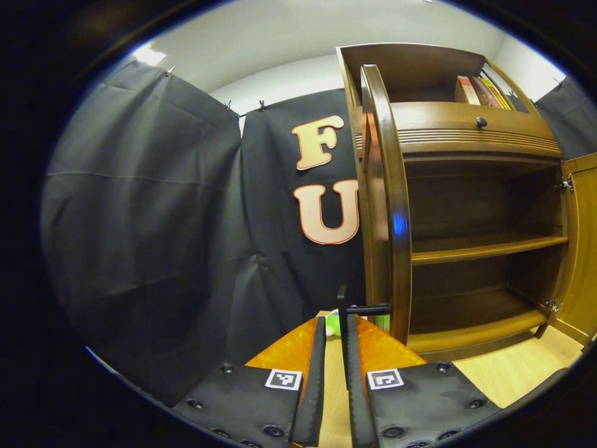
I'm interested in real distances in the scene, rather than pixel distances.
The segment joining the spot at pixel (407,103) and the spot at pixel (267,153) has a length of 821 millimeters.
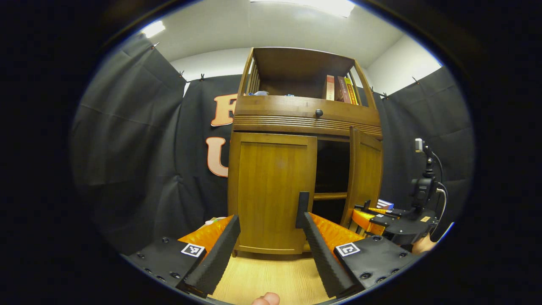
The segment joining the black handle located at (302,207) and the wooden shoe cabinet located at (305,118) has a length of 318 millimeters.
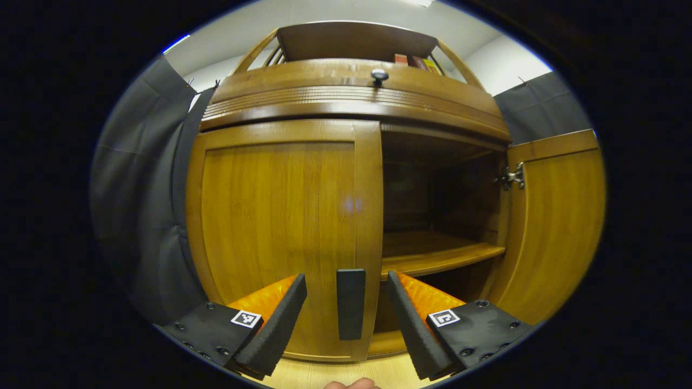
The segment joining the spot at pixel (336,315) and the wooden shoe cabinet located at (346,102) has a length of 337 millimeters.
